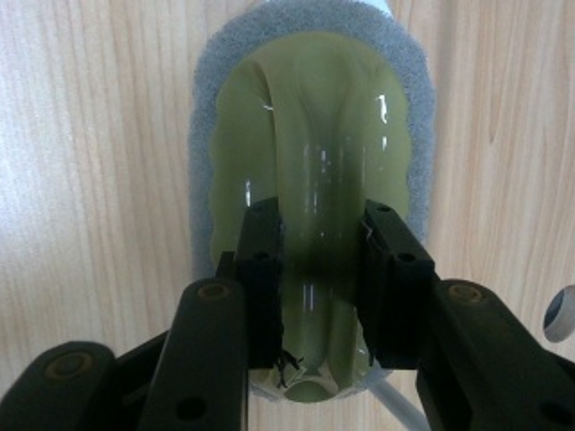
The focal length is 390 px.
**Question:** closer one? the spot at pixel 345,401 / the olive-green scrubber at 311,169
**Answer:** the olive-green scrubber at 311,169

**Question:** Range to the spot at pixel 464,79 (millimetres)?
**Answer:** ~224 millimetres

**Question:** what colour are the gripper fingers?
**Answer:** black

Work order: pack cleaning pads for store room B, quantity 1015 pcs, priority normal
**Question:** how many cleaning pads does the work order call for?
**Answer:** The work order calls for 1015 pcs.

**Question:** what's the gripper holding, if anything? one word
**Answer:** scrubber

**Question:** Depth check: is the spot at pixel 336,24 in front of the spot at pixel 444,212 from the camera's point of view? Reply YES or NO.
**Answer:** YES

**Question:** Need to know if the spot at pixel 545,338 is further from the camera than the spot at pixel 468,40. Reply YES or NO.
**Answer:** YES

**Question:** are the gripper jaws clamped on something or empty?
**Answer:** clamped on something

